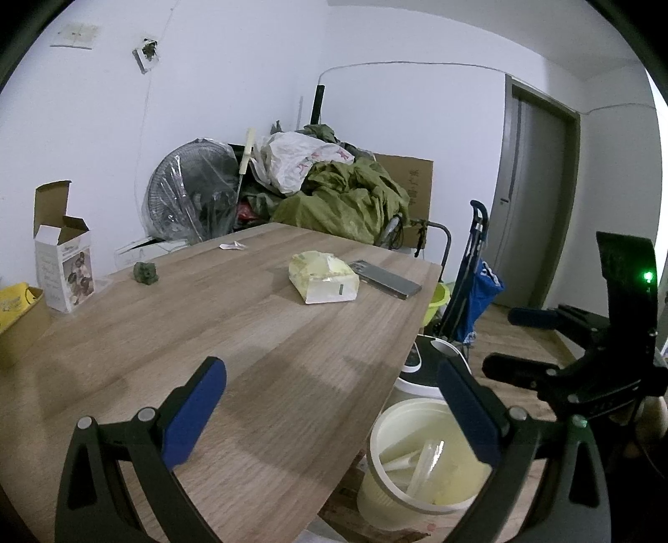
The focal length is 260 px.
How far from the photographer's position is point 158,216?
0.702 m

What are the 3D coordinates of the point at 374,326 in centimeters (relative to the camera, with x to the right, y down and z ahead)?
(6.6, 6.3, 38.0)

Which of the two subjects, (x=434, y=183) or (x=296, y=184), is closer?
(x=296, y=184)

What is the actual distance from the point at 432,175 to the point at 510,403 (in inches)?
66.93

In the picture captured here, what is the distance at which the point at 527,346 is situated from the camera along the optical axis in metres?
1.590

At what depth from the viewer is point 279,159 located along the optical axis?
0.920 metres

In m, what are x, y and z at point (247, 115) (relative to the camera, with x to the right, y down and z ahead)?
(-0.434, -0.881, 1.073)

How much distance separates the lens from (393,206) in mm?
977

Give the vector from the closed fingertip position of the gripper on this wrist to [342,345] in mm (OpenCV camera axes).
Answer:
(16, 46, 204)

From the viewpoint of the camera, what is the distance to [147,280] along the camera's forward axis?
0.403 meters

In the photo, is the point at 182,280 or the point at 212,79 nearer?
the point at 182,280

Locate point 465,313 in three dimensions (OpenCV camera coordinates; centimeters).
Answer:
(72.4, 15.7, 124.2)

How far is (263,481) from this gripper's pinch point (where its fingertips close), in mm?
136

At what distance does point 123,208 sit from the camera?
1.939ft

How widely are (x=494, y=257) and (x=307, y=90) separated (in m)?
2.254

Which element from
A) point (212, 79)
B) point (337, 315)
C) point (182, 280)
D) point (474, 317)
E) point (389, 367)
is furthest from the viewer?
point (474, 317)

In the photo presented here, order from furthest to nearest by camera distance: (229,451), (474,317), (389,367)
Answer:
(474,317) → (389,367) → (229,451)

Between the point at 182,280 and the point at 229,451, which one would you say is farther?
the point at 182,280

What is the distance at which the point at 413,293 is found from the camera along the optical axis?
0.487m

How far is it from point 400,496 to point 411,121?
7.182 ft

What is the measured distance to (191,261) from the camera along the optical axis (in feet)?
1.723

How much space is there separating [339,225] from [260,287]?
1.485 ft

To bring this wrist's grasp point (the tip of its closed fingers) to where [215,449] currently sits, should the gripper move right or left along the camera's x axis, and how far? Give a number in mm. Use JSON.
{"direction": "left", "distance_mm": 100}

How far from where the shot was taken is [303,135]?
3.291 ft

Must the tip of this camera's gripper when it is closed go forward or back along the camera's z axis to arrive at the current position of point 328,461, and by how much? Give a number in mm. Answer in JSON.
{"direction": "forward", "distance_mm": 52}

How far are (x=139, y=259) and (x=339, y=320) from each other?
0.727 metres

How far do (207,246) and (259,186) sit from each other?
0.478 m
